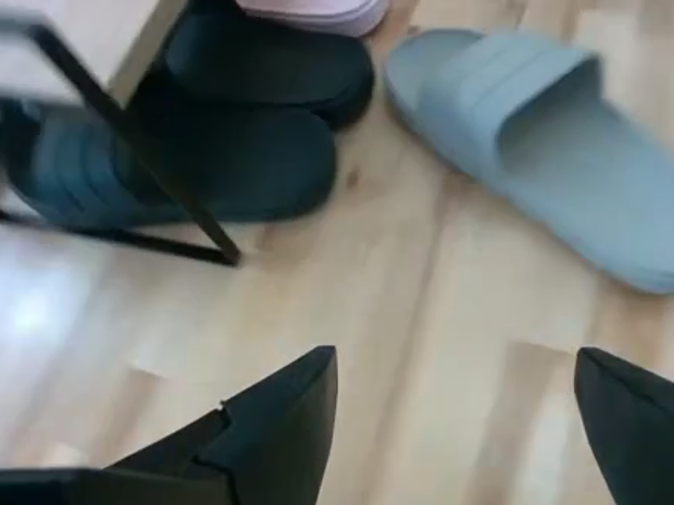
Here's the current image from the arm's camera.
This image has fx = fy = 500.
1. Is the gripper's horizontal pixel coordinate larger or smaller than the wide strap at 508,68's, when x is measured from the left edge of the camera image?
Smaller
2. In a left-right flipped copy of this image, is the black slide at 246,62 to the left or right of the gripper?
Right
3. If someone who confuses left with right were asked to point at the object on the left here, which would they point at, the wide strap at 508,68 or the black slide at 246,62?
The wide strap
